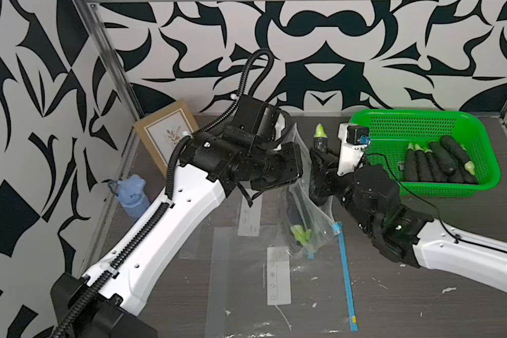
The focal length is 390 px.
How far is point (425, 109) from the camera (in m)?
1.26
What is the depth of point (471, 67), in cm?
114.7
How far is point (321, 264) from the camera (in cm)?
93.0
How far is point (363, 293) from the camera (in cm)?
88.7
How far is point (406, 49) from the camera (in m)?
1.10
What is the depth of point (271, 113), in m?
0.59
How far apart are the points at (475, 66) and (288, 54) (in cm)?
54.8
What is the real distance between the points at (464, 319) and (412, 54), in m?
0.69
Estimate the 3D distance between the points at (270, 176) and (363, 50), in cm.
60.6
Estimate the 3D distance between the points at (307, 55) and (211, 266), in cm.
61.8
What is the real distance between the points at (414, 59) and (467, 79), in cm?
18.8
